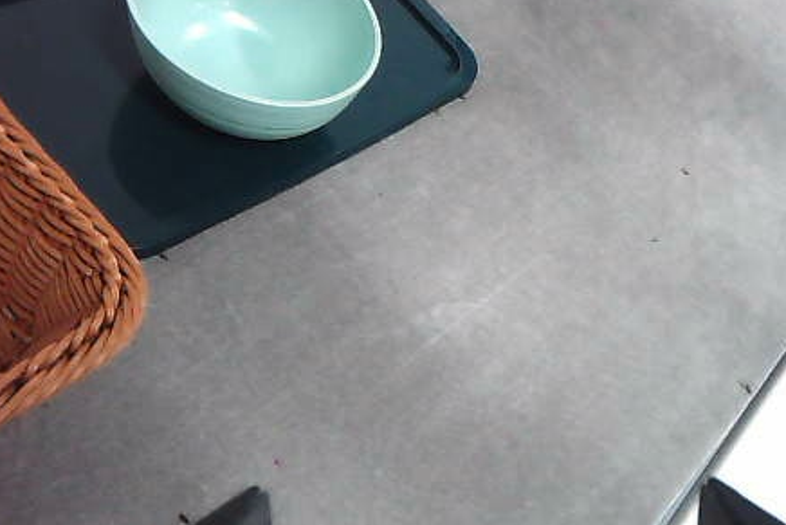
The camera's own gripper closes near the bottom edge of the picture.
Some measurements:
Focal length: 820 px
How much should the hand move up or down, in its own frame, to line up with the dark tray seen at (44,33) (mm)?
up by 57 mm

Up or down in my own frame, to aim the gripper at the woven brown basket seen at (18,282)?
down

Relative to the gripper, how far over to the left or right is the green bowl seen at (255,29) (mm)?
left by 131 mm

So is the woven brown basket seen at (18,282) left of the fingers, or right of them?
left

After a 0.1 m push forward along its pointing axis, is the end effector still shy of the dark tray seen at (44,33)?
yes

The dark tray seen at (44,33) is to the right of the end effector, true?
no

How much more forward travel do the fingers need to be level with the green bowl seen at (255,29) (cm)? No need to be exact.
~38 cm

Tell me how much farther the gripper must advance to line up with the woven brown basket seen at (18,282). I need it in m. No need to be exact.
~0.20 m

